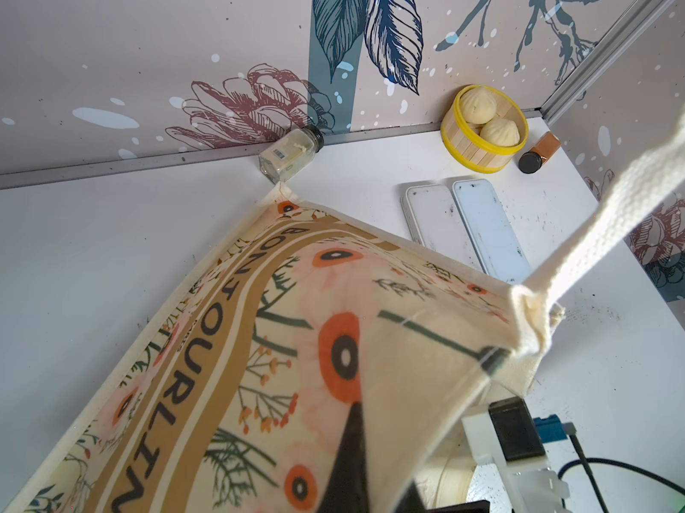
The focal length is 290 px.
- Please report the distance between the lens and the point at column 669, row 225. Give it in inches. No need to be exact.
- 22in
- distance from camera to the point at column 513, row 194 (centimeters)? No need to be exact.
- 57cm
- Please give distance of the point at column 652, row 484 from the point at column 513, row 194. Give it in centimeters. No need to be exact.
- 49cm
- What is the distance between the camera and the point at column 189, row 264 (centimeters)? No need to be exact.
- 41cm
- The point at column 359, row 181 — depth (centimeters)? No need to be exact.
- 51cm
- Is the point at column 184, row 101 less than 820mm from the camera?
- Yes
